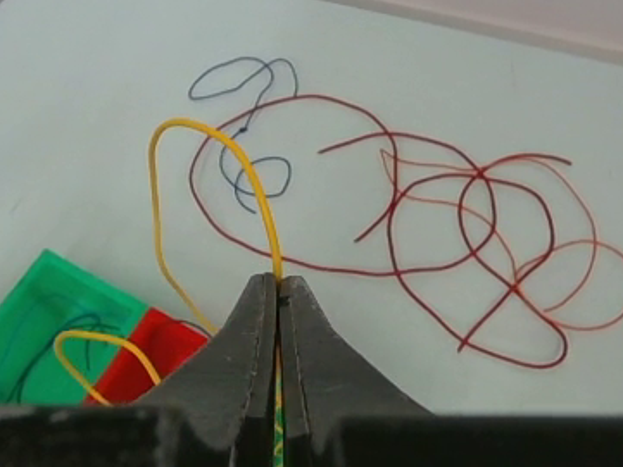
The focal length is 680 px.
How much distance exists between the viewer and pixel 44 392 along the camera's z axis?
596mm

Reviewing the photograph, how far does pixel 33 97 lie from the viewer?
79.2 cm

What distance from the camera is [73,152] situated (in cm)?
74.0

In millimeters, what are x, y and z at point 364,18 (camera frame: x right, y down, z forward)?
(62, -253, 785)

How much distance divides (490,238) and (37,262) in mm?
405

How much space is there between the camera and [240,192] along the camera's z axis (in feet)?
2.243

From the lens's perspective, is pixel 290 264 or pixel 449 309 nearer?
pixel 449 309

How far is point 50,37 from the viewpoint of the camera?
84.4 cm

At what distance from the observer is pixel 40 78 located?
2.652 ft

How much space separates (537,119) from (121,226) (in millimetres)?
434

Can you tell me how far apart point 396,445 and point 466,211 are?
0.624m

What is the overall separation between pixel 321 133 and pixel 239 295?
19.8cm

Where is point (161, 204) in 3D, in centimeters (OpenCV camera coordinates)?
(-15.5, -3.0, 68.9)

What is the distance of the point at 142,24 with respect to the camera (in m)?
0.833

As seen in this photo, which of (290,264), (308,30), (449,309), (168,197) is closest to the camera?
(449,309)

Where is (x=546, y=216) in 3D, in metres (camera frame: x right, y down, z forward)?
(0.215, -0.016, 0.627)

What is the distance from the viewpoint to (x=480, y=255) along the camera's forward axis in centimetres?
61.5

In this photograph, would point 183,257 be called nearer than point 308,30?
Yes

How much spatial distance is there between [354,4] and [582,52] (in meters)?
0.264

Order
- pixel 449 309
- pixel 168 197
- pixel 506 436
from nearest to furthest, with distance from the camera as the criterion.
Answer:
pixel 506 436
pixel 449 309
pixel 168 197

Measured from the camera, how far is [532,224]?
62.5 cm

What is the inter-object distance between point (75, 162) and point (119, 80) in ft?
0.405
